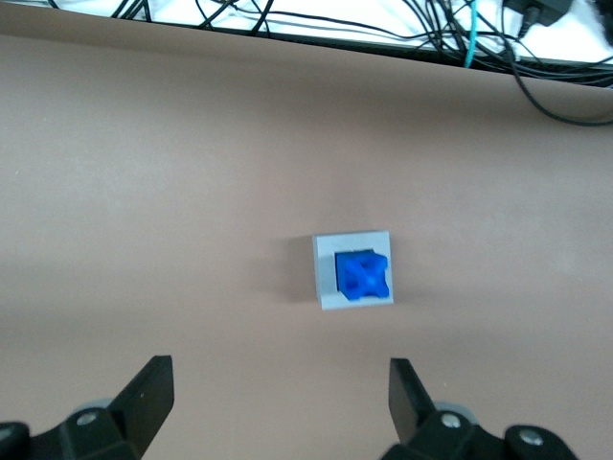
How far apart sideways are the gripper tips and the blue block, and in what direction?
6.2 cm right.
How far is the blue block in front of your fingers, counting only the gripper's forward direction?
24.6 cm.
